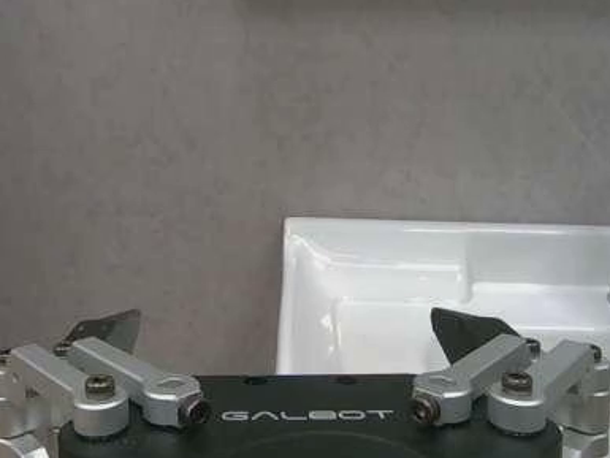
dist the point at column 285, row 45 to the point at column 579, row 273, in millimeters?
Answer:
436 mm
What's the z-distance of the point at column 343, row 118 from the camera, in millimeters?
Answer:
727 mm
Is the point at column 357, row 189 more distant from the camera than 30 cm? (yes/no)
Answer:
yes
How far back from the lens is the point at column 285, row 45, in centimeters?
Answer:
69.6 cm
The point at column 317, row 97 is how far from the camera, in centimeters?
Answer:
71.8 cm
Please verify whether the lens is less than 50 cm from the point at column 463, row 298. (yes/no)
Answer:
no
